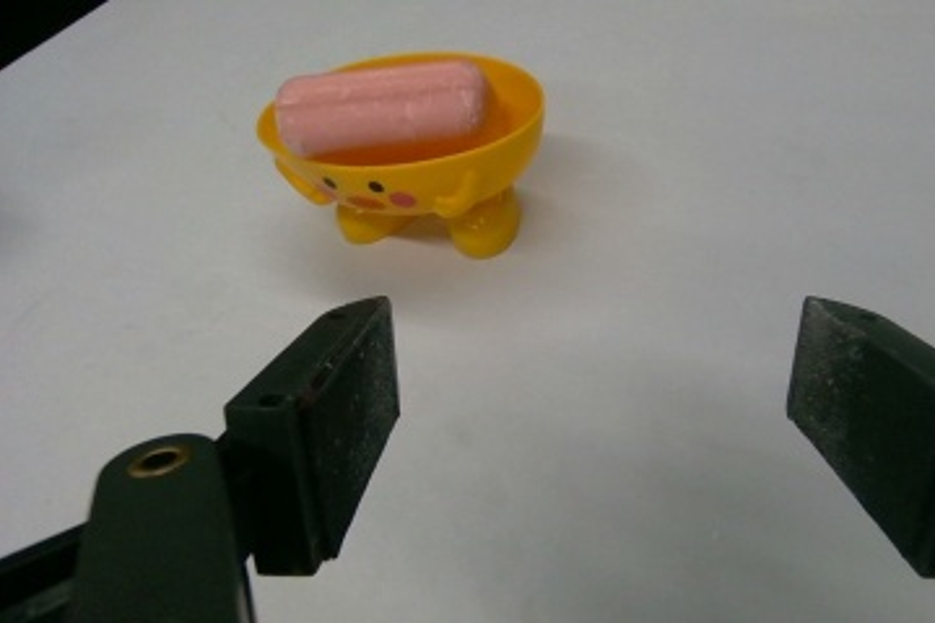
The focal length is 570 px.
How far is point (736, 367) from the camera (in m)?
0.188
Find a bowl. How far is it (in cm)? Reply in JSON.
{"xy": [442, 162], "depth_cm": 19.2}
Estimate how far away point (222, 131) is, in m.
0.353
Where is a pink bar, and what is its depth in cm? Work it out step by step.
Position in the image: (377, 107)
Edge pixels: (279, 120), (487, 91)
Apparent size = sqrt((487 - 279)^2 + (120 - 91)^2) = 210 px
True size: about 7.5 cm
Distance = focal length * true size / apparent size = 570 * 7.5 / 210 = 20.4 cm
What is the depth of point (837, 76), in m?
0.268
